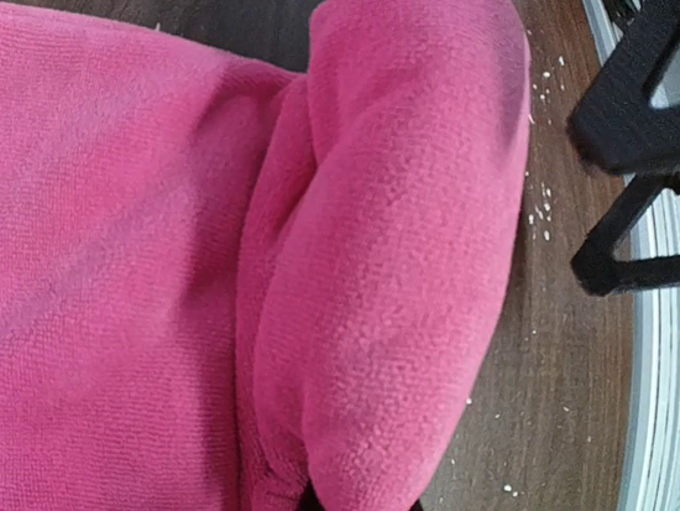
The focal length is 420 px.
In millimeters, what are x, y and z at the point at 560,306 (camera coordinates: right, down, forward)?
(104, 24, 177)

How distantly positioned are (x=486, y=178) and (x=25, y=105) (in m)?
0.100

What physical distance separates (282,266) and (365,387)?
26 millimetres

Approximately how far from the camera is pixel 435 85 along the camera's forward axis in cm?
6.7

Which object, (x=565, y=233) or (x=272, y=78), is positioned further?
(x=565, y=233)

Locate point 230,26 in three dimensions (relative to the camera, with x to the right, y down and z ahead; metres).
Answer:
(-0.036, -0.075, 0.120)

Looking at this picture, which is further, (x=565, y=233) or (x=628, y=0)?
(x=628, y=0)

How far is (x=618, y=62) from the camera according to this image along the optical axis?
0.201 ft

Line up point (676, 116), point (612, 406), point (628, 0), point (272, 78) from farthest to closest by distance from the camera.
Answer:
point (628, 0)
point (612, 406)
point (272, 78)
point (676, 116)

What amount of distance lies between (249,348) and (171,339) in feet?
0.057

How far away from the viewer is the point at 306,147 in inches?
3.66

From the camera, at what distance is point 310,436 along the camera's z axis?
0.068 metres

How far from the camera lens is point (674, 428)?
0.244 meters

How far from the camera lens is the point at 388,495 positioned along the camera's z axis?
6.3 cm

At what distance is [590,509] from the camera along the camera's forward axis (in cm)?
17.5

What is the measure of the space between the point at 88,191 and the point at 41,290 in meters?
0.023

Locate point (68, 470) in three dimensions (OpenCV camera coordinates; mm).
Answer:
(-54, 42, 63)

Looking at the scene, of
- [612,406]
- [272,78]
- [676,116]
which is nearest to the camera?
[676,116]

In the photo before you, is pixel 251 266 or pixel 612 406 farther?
pixel 612 406

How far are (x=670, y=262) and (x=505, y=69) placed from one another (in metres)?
0.095

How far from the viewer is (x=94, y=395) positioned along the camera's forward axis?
0.070 m

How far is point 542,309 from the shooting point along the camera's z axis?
0.556 ft

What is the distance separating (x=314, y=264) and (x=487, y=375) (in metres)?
0.108
